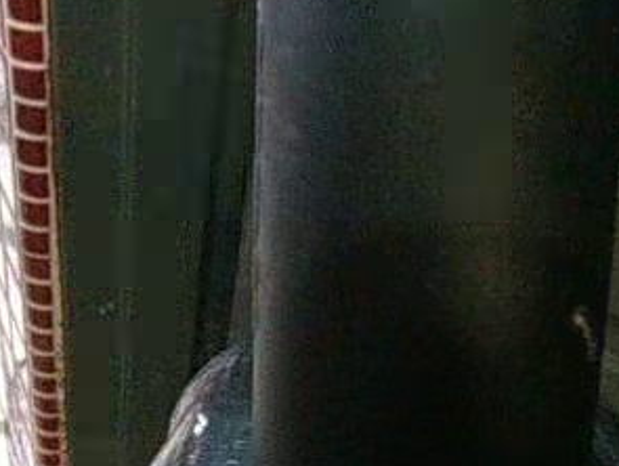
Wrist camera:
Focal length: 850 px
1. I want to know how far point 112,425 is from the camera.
578 mm.
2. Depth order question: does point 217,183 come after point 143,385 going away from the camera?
No.
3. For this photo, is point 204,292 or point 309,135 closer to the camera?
Point 309,135.
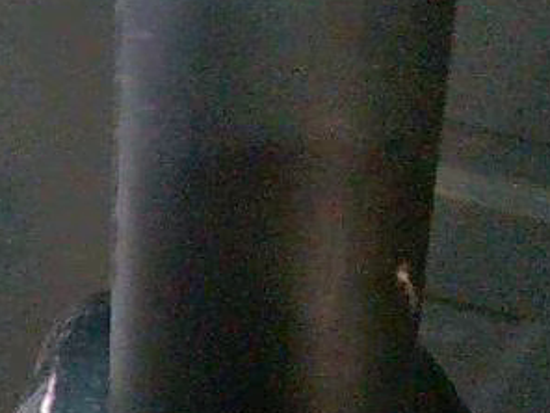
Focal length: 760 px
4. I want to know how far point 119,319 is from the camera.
60 mm.
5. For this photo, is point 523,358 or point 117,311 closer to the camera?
Point 117,311.
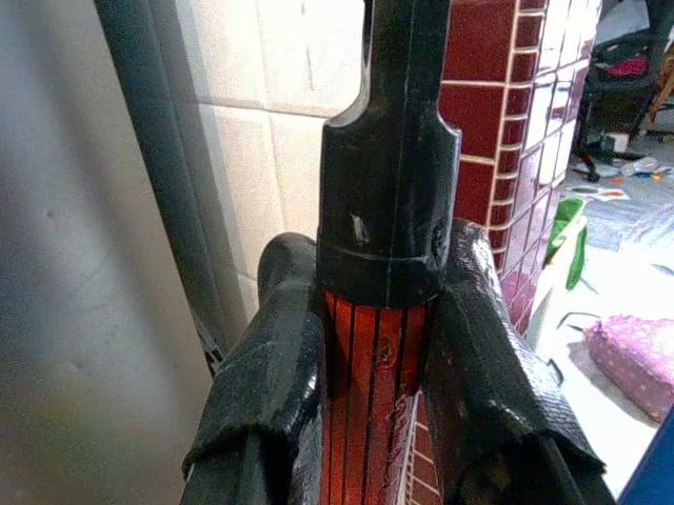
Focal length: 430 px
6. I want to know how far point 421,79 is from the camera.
60 mm.
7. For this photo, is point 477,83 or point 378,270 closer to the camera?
Point 378,270.
